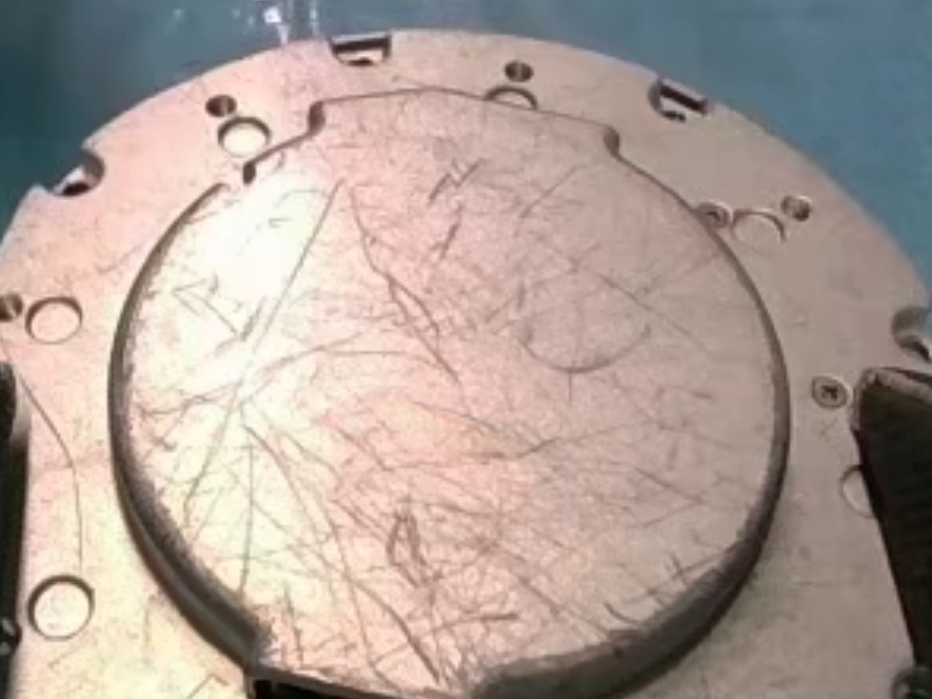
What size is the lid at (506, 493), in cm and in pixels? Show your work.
True span ≈ 5.6 cm
Edges: (247, 163), (649, 676)
Apparent span = √((649 − 247)² + (676 − 163)²) = 652 px
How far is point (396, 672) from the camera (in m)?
0.084
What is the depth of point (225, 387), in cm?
9.9
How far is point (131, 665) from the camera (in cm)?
9.0
